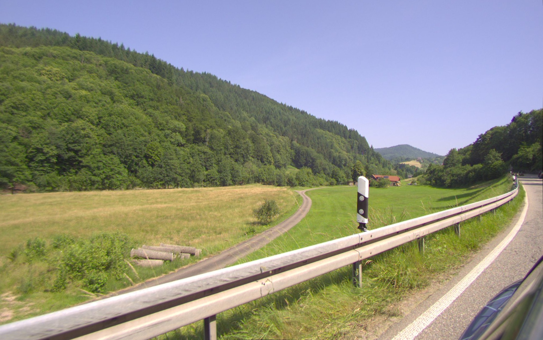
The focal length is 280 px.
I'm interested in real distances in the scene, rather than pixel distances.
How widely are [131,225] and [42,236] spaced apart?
1093 cm

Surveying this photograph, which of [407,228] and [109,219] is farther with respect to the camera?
[109,219]

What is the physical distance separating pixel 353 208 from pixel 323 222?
24.9m

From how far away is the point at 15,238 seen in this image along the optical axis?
111 ft

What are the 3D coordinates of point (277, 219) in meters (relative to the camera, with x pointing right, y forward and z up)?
(1.87, 56.89, -10.24)

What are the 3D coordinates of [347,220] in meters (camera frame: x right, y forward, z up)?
(14.42, 50.86, -9.30)

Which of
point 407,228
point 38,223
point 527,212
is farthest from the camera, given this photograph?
point 38,223

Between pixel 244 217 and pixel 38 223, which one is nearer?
pixel 38 223

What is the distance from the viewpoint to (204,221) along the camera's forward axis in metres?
51.5

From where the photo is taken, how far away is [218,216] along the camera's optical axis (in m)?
56.7

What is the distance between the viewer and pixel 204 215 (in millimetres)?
55442

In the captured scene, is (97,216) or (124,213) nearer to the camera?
(97,216)

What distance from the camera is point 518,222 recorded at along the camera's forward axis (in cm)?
838

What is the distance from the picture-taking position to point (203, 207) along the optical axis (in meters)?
62.5

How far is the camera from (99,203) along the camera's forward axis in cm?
6919

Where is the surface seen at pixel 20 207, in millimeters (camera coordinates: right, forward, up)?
(-52376, 59359, -8263)

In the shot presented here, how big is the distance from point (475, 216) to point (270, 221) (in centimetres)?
4537

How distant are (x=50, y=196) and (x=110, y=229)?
51090 mm

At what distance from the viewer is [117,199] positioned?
78055 mm

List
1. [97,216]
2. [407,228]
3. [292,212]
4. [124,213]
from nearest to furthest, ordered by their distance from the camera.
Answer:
[407,228] < [97,216] < [124,213] < [292,212]

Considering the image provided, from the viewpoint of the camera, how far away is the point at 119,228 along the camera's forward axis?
41.9m

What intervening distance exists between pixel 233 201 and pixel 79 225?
41.2 metres

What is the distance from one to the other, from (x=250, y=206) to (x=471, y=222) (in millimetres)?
66732
